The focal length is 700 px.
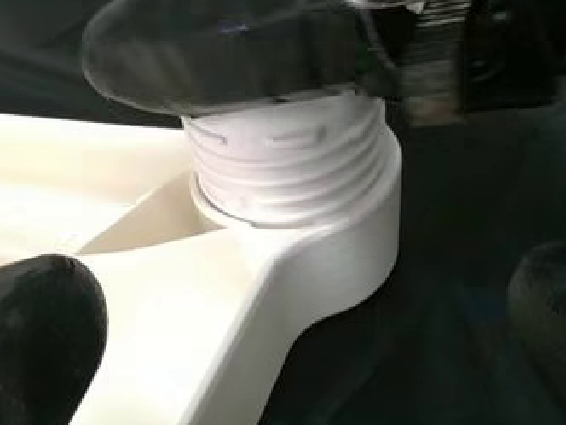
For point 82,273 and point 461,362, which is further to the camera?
point 461,362

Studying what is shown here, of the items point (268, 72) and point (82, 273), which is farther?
point (268, 72)

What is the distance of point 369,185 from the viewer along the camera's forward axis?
0.621 feet

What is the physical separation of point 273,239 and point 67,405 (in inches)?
4.25

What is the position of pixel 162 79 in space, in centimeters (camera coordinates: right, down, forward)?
(-2.6, -2.9, 14.9)

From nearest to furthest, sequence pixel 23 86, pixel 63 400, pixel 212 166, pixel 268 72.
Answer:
pixel 63 400, pixel 268 72, pixel 212 166, pixel 23 86

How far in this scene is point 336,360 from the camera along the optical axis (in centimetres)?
21.3

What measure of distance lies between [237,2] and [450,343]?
0.419 feet

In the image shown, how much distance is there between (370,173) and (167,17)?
7.3 centimetres

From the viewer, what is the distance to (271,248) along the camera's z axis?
189mm

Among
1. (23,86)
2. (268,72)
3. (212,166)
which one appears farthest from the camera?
(23,86)

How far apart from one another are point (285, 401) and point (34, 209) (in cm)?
11.1

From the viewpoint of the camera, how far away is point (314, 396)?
0.21 meters

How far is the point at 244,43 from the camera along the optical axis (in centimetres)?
13.1

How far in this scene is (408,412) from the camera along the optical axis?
19.9cm

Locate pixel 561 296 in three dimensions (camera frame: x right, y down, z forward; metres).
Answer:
(0.035, 0.011, 0.089)

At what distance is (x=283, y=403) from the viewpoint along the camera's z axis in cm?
20.5

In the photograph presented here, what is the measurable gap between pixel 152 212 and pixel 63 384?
5.13 inches

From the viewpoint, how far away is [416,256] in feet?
0.78

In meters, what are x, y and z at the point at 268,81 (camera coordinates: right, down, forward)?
(-0.003, -0.026, 0.138)

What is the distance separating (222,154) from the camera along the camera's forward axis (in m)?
0.18

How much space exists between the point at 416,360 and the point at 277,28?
0.12 m
